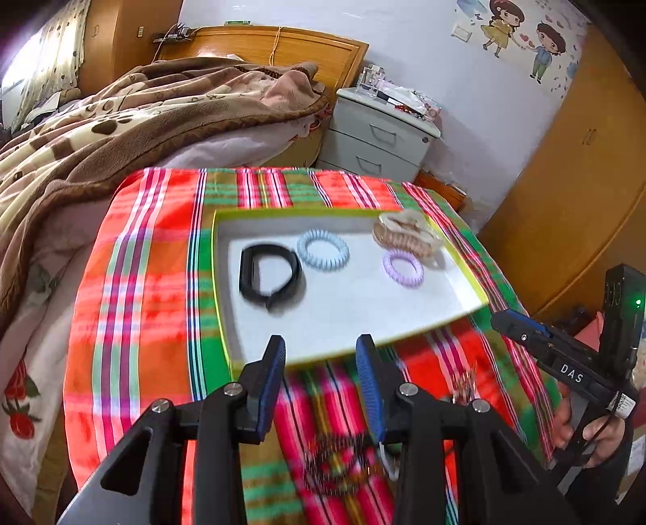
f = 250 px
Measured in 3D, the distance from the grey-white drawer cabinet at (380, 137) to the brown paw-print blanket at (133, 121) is 81.2 centimetres.
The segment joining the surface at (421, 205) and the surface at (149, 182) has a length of 42.5 centimetres.
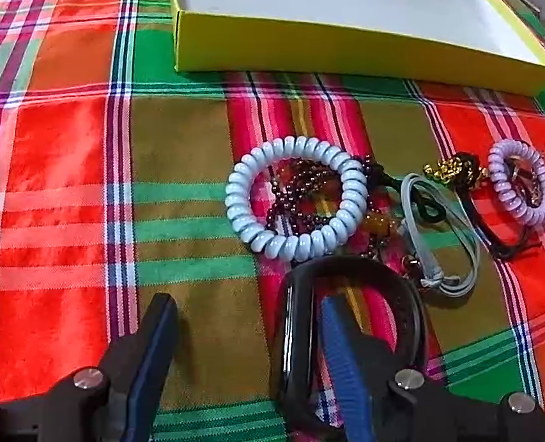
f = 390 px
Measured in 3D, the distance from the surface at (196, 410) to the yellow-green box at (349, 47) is 17.3 centimetres.
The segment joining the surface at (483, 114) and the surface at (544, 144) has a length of 6.1 centimetres.
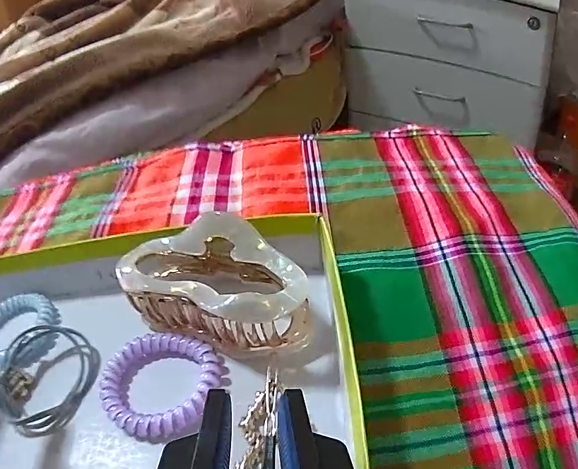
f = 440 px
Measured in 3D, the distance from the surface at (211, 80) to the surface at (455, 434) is 57.7 centimetres.
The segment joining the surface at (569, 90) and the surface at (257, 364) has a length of 97.0 centimetres.
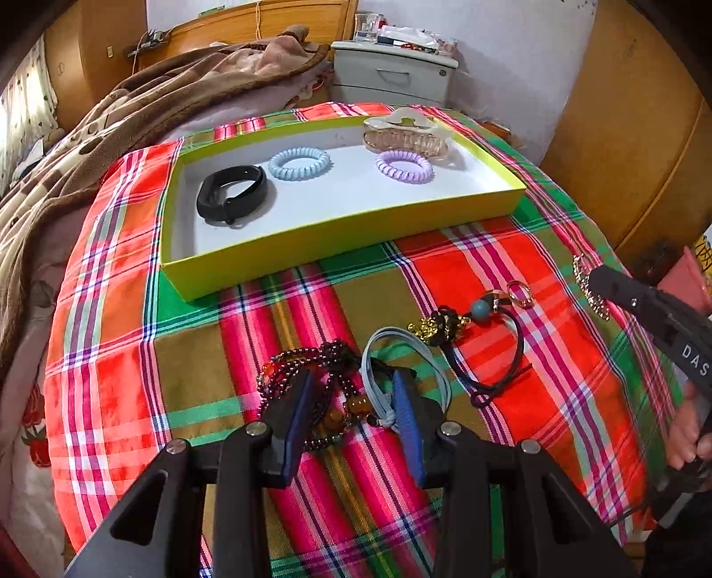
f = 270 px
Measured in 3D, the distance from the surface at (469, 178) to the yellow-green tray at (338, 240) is 17.6 centimetres.
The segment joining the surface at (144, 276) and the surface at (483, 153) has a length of 31.0 centimetres.
